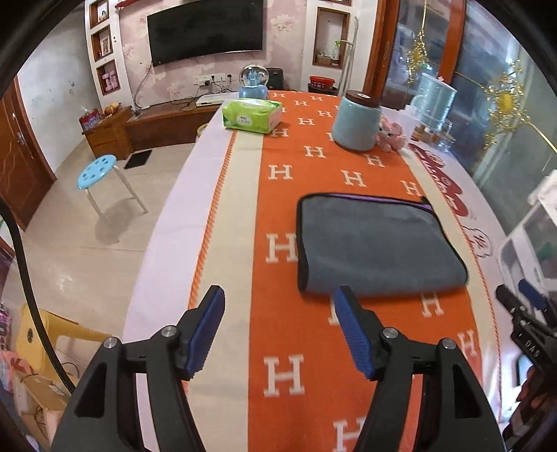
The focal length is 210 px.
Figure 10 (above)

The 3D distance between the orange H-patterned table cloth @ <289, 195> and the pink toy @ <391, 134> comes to 14.2 inches.
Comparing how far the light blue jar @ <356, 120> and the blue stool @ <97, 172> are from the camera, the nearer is the light blue jar.
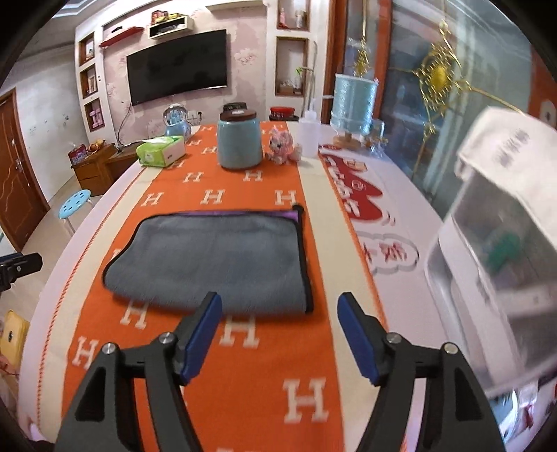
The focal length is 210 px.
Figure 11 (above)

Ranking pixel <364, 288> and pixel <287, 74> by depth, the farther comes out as pixel <287, 74>.
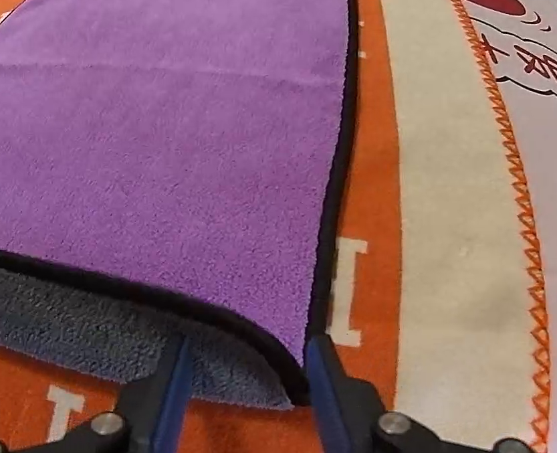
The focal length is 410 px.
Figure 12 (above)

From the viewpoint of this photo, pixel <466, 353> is 5.8 inches away.
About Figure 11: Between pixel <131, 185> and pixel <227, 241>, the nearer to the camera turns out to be pixel <227, 241>.
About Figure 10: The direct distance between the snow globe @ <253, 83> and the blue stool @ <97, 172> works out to 40.4 inches.
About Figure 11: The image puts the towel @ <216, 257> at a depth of 11.3 inches.
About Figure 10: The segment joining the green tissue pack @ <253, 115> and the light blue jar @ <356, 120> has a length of 9.8 inches.
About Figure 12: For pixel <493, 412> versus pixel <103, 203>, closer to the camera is pixel <493, 412>.
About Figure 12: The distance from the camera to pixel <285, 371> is 4.6 inches.
